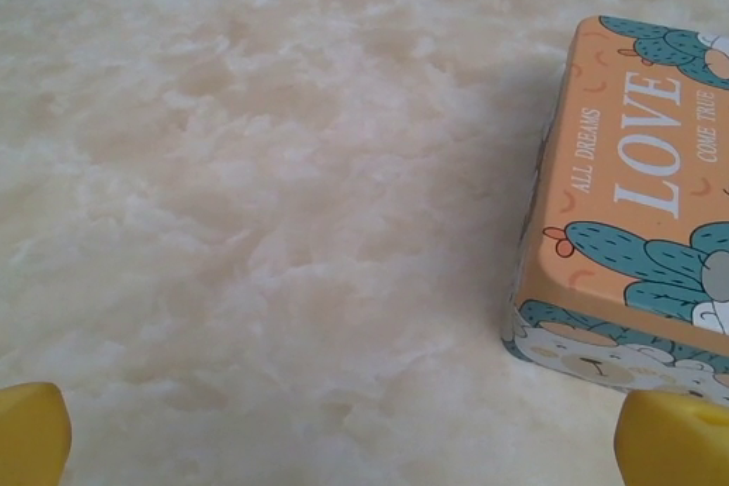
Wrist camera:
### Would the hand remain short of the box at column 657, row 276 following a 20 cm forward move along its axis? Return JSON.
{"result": false}

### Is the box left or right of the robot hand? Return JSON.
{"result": "right"}

